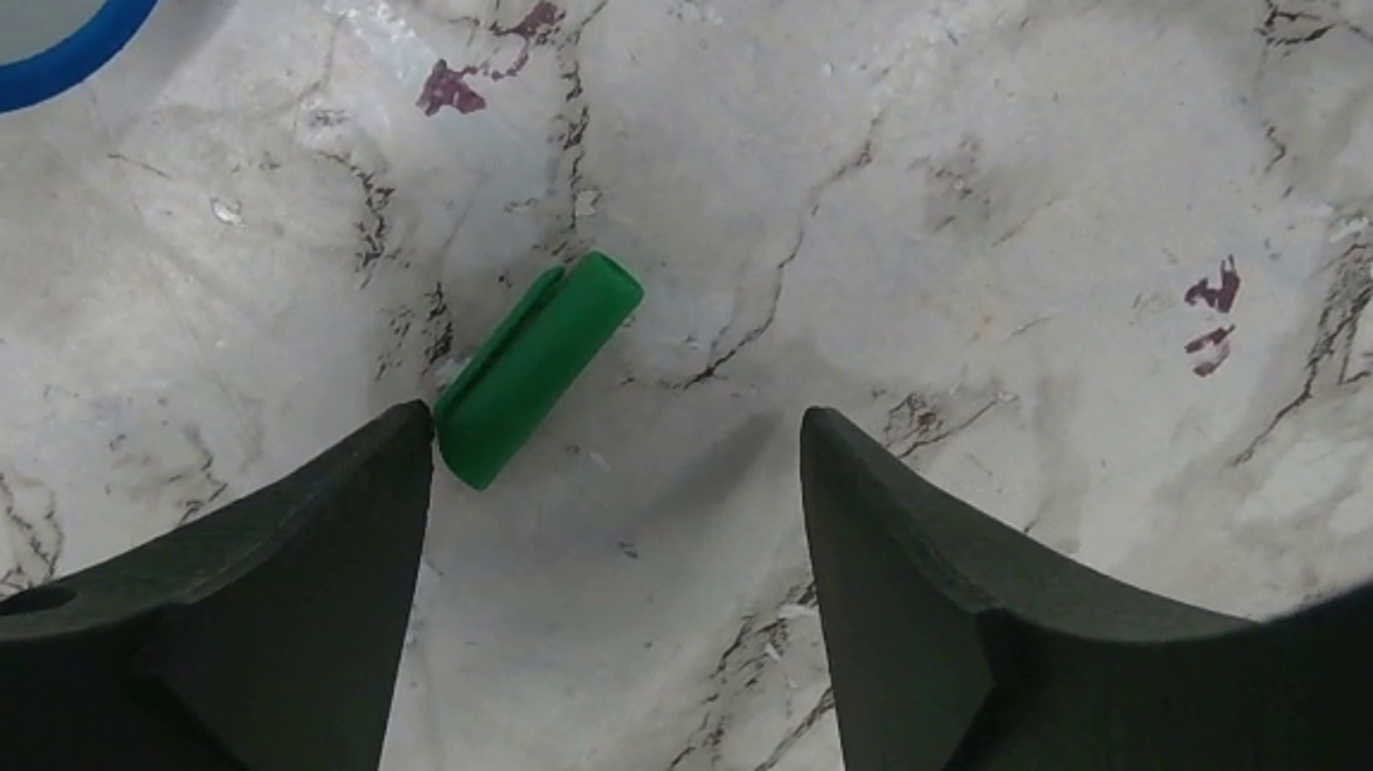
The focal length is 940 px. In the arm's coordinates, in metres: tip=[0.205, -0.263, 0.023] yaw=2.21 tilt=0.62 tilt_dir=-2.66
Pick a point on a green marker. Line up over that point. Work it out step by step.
Green marker: pixel (567, 316)
Going straight down, the gripper lands at: (610, 405)
Gap right in the image ≈ -0.007 m
Gap up in the image ≈ 0.018 m
Image right, in the arm's axes = (cos(yaw), sin(yaw)) = (cos(2.21), sin(2.21)) = (-0.597, 0.803)
Image up, in the arm's axes = (-sin(yaw), cos(yaw)) = (-0.803, -0.597)
Move = gap right × image right + gap up × image up = -0.007 × (-0.597, 0.803) + 0.018 × (-0.803, -0.597) = (-0.010, -0.016) m
Goal = tip + move = (0.205, -0.263) + (-0.010, -0.016) = (0.195, -0.279) m
Distance to move = √((-0.010)² + (-0.016)²) = 0.019 m
Lined up before moving (within 0.02 m)? 0.019 < 0.02, so yes
